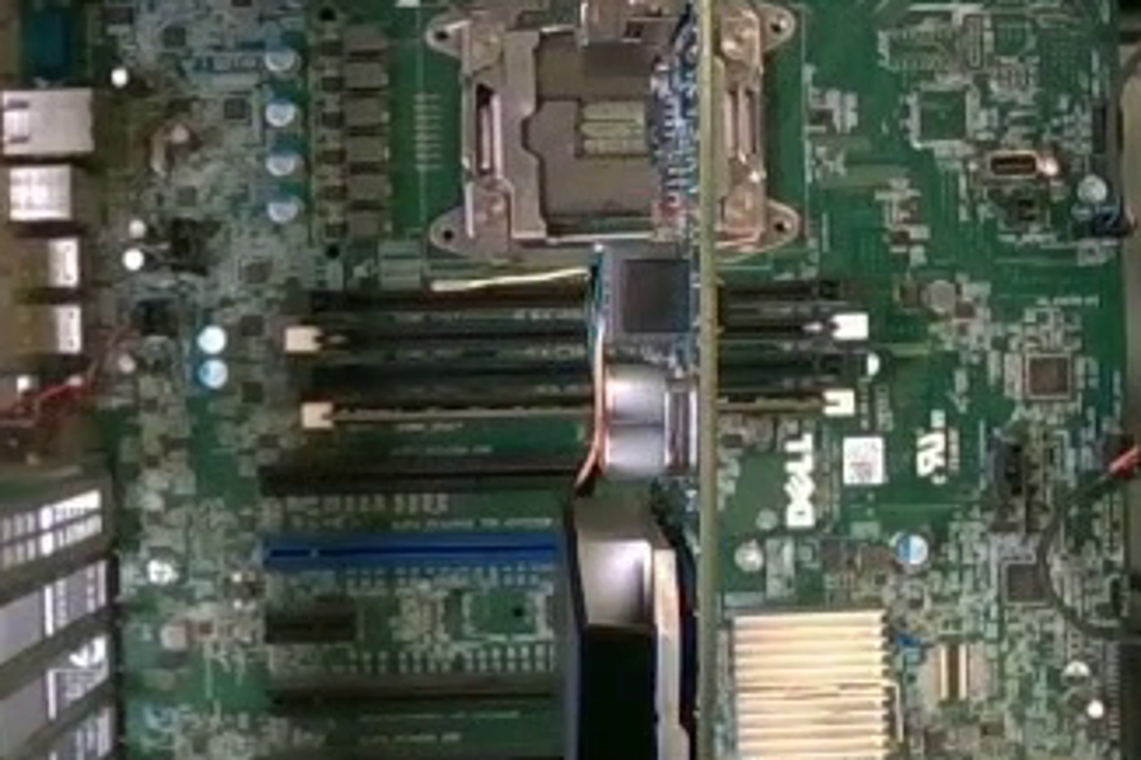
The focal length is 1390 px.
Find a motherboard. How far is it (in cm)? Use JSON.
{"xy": [327, 309], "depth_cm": 37.9}
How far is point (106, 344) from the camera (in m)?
0.378
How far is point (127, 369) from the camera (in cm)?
37.7
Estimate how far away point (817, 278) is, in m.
0.382
